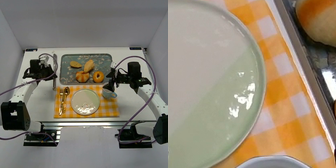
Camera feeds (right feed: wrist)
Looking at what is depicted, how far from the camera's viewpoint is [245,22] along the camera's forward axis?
37.5 cm

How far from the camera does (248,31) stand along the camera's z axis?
36.4 cm

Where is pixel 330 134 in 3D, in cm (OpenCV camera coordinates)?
(8.3, 5.4, 32.8)

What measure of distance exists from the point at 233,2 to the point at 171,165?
0.658 ft

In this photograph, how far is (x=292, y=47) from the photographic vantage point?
0.365 meters

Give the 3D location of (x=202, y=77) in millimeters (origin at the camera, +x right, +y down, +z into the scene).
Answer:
(-54, -7, 350)

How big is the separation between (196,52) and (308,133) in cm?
15.3

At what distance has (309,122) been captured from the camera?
32.9cm

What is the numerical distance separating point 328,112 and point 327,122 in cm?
1.1

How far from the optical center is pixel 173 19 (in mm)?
376

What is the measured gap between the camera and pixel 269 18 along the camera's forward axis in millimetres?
377

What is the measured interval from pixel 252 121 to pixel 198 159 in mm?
67

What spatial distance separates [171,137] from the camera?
32.5 cm

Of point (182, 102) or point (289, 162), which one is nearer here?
point (289, 162)

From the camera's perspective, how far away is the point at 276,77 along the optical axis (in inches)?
13.78

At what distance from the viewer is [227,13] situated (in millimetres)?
372

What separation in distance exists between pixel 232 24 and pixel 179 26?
0.201 ft

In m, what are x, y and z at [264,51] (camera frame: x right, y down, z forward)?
(0.015, -0.036, 0.361)

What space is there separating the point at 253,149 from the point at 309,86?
0.093 meters
